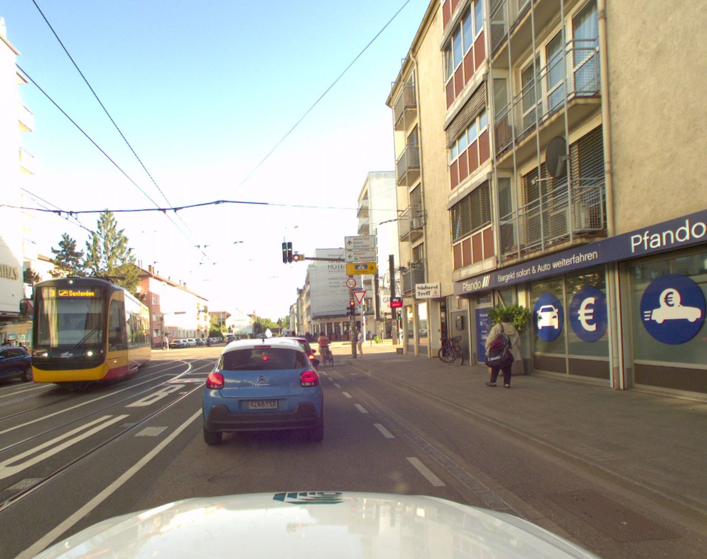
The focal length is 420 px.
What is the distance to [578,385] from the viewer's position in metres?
9.41

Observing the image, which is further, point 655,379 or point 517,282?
point 517,282

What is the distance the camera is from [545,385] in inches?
374

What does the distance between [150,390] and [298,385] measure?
8.04m

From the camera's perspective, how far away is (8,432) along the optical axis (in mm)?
6250

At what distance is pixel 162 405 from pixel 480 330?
1049cm

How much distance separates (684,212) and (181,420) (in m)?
9.17

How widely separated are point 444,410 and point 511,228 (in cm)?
582

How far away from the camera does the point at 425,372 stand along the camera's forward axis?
1374 centimetres

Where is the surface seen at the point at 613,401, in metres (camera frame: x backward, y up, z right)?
(-7.56, -2.07, 4.34)

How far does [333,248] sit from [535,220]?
6547 centimetres

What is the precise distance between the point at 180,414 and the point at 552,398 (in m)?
7.05

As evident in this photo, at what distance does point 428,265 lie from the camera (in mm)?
19633

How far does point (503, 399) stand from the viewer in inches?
323

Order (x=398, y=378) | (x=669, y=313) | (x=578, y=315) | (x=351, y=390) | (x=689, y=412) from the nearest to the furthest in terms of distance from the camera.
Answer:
(x=689, y=412)
(x=669, y=313)
(x=578, y=315)
(x=351, y=390)
(x=398, y=378)

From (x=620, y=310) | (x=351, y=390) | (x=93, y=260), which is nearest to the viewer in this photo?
(x=620, y=310)

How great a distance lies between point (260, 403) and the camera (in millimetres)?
5348

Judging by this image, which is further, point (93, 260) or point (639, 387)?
point (93, 260)

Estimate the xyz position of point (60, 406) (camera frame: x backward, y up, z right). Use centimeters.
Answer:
(-895, -291, -694)

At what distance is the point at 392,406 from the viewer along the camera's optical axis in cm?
863

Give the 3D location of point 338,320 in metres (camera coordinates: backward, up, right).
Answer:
(-71.18, -6.98, -2.79)

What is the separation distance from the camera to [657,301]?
27.1ft

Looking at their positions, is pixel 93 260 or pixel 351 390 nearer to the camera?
pixel 351 390
